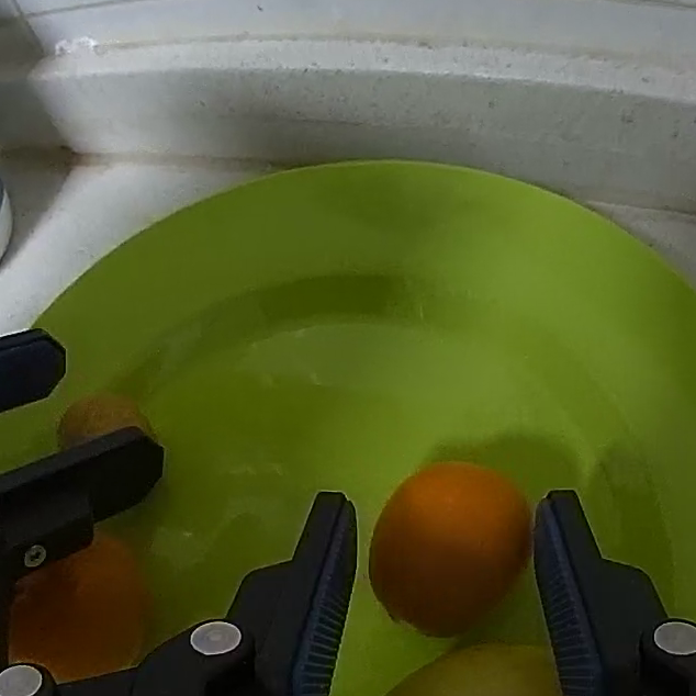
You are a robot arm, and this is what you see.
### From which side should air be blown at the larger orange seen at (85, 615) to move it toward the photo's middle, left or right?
left

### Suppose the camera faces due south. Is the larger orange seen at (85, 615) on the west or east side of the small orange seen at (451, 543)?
east

